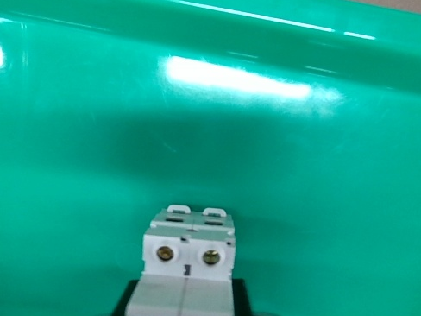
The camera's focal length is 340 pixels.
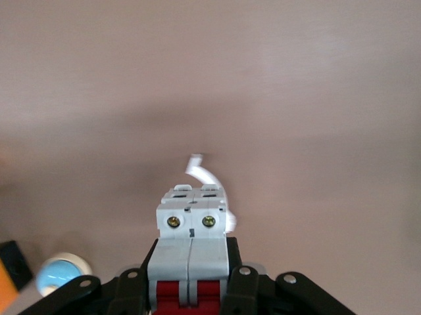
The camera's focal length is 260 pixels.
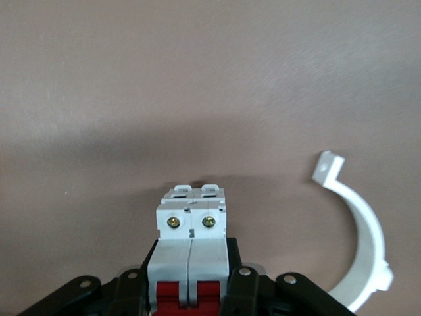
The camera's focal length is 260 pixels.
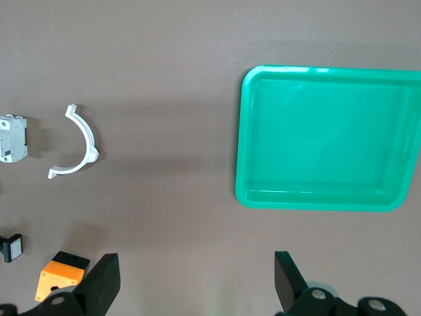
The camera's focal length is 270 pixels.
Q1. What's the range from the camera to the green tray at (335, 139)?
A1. Around 0.497 meters.

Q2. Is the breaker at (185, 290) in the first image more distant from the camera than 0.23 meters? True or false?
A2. False.

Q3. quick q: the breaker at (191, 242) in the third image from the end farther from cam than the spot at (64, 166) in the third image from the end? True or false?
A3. False.

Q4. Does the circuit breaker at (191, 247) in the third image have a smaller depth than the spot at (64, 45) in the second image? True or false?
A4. True.

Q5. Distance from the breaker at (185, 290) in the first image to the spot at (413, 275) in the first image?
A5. Around 0.124 meters.

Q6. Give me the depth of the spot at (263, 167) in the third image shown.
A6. Around 0.181 meters.

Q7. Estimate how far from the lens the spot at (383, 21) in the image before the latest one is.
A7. Around 0.161 meters.

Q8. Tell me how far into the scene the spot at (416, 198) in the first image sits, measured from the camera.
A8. Around 0.162 meters.

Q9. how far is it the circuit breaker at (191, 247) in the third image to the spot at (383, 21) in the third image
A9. Around 0.181 meters.

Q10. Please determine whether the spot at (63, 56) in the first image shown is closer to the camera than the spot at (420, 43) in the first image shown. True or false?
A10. False.

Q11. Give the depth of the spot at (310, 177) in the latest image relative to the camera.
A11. Around 0.520 meters.

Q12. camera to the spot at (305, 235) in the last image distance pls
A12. Around 0.560 meters.

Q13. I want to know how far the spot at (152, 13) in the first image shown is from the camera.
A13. Around 0.134 meters.

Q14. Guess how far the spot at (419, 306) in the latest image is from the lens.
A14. Around 0.612 meters.

